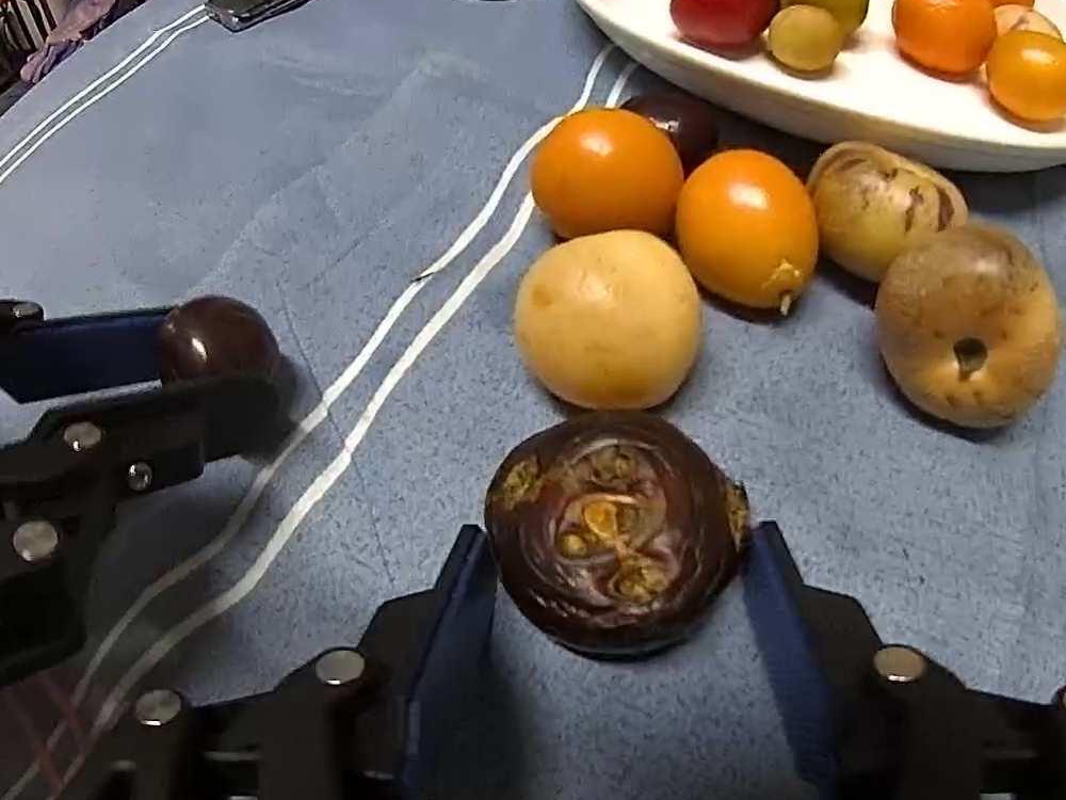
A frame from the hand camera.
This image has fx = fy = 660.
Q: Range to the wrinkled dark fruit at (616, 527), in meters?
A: It's about 0.106 meters away.
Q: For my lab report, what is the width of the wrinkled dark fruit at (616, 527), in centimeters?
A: Close to 4.5 centimeters.
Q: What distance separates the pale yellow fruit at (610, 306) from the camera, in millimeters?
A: The depth is 125 millimeters.
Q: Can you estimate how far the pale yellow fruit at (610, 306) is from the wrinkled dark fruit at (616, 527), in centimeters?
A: The distance is about 4.2 centimeters.
